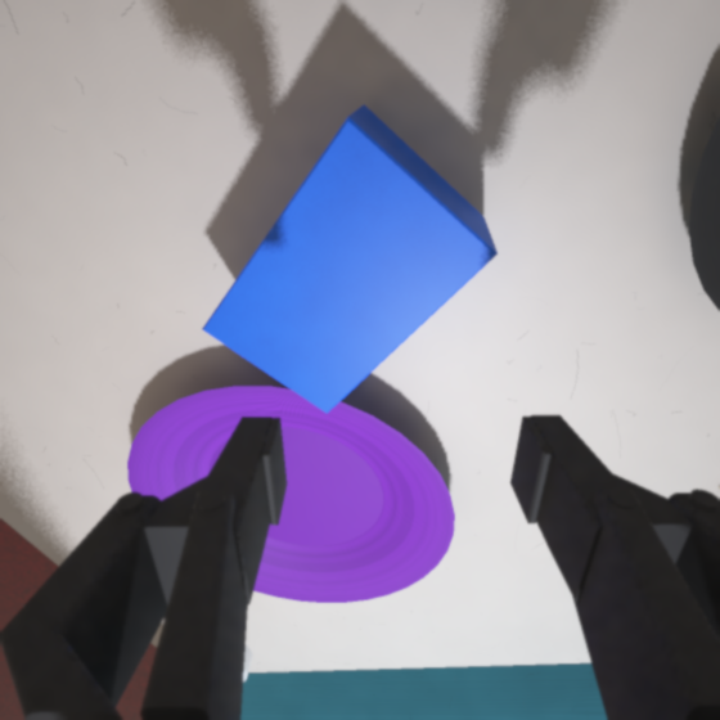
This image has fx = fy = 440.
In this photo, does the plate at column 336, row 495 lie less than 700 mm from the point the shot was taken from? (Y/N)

Y

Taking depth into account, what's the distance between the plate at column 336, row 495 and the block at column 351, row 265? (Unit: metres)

~0.176 m

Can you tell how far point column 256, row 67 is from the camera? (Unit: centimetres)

~16.0 cm

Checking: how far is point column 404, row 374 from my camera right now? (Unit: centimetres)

~22.8 cm

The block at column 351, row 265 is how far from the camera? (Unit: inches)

~6.0 in

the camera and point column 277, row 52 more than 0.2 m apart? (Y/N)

N

